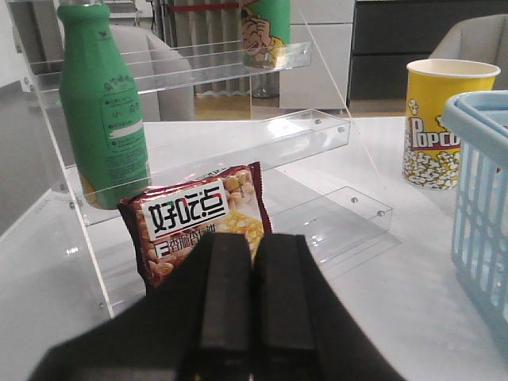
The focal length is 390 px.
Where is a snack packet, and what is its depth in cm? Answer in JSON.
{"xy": [167, 218], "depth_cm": 34.2}
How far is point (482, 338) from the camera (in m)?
0.345
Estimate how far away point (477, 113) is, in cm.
32.7
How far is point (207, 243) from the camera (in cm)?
10.6
